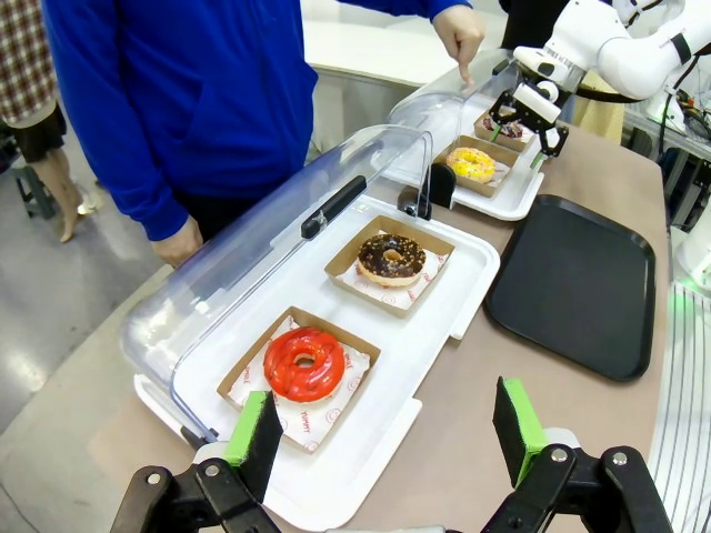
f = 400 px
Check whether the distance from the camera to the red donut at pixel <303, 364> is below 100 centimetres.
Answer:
yes
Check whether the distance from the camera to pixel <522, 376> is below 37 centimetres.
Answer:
no
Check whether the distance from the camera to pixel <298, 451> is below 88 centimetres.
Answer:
yes
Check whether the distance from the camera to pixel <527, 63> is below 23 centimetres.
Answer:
no
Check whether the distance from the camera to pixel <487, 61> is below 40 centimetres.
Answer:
no
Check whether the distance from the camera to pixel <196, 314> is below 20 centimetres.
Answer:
no
